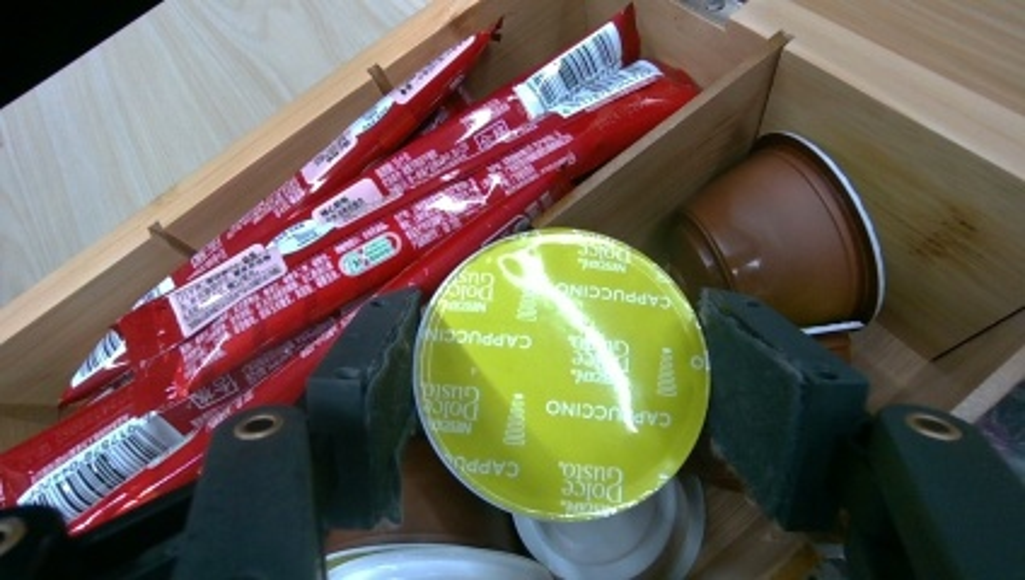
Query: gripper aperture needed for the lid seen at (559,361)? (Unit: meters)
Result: Approximately 0.045 m
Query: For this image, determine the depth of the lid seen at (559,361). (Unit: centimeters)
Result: Approximately 8.1 cm
